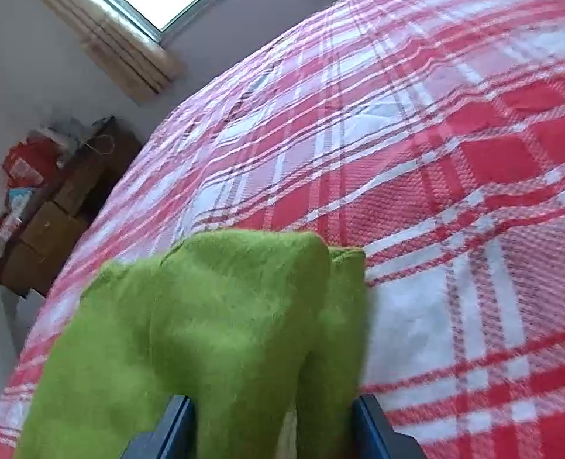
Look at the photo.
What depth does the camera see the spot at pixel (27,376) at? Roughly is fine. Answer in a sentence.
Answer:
It's roughly 40 cm from the lens.
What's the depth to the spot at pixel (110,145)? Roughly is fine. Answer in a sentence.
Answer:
Its depth is about 206 cm.
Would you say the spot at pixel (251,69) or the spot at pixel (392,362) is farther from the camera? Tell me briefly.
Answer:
the spot at pixel (251,69)
